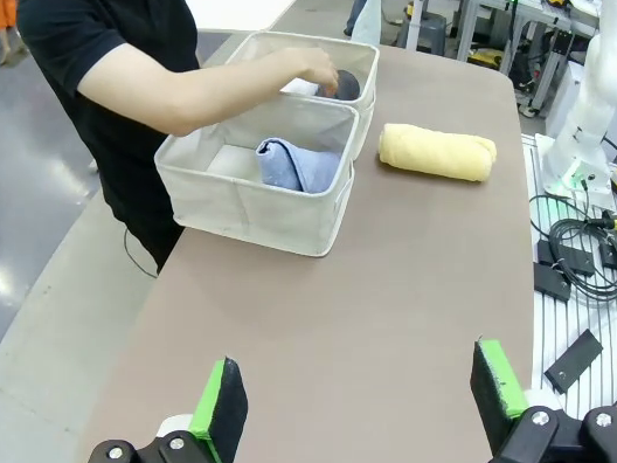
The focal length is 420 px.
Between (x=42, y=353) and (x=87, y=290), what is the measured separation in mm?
332

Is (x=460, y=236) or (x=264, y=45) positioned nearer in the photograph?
(x=460, y=236)

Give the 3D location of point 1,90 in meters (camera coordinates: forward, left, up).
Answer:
(2.580, 2.413, 1.120)

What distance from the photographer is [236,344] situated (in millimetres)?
580

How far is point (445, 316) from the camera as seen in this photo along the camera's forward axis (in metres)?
0.61

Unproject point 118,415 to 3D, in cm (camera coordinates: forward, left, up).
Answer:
(50.5, 26.3, -25.2)

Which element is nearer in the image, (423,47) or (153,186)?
(153,186)

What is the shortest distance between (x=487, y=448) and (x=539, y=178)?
0.77 meters

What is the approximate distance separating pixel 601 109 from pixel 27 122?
3001mm

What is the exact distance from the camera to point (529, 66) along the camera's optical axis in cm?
222.8

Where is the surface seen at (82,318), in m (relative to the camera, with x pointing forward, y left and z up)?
(1.516, 0.912, -0.347)

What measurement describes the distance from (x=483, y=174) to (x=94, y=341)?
146.3 centimetres

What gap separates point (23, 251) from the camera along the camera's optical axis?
1.70m

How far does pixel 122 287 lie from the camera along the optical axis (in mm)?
1609

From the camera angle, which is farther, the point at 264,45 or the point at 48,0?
the point at 264,45

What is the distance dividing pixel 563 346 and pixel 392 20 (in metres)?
3.01

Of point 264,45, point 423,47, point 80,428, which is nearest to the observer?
point 264,45

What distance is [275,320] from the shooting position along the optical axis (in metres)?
0.60

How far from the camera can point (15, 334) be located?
1.45 m

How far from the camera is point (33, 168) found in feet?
6.69

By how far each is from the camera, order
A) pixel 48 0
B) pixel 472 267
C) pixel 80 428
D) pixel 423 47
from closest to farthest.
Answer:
1. pixel 48 0
2. pixel 472 267
3. pixel 80 428
4. pixel 423 47

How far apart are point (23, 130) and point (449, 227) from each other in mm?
2683

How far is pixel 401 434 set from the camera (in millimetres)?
503
